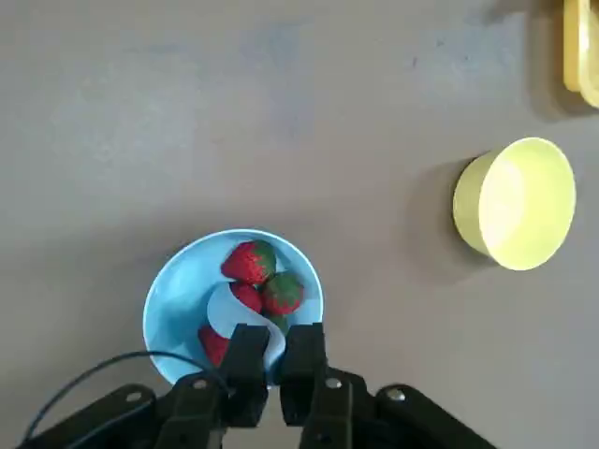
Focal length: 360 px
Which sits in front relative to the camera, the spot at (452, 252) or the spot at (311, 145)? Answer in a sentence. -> The spot at (452, 252) and the spot at (311, 145) differ in depth, and the closer of them is the spot at (311, 145).
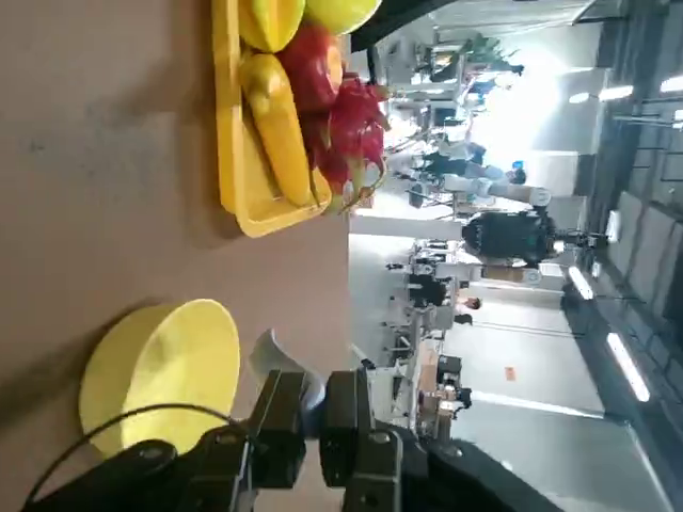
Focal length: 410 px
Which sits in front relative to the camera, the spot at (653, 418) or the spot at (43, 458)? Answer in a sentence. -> The spot at (653, 418) and the spot at (43, 458) differ in depth, and the closer of them is the spot at (43, 458).
